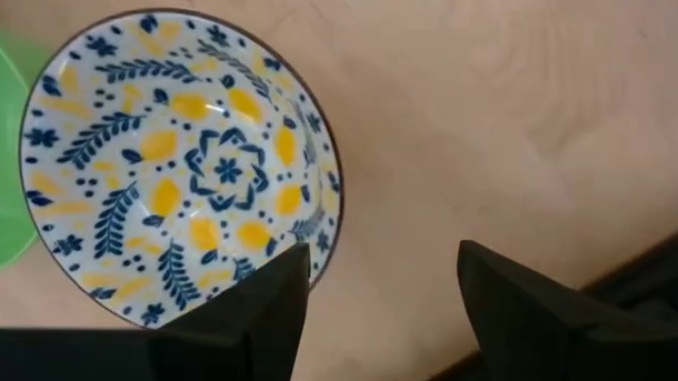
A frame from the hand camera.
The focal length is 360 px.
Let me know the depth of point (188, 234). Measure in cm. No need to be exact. about 18 centimetres
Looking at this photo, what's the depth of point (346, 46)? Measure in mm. about 160 millimetres
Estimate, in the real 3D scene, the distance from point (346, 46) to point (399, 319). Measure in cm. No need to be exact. about 14 centimetres
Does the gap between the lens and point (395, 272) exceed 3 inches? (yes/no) yes
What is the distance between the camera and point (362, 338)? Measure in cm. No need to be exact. about 19 centimetres
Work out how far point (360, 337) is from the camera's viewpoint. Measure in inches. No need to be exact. about 7 inches
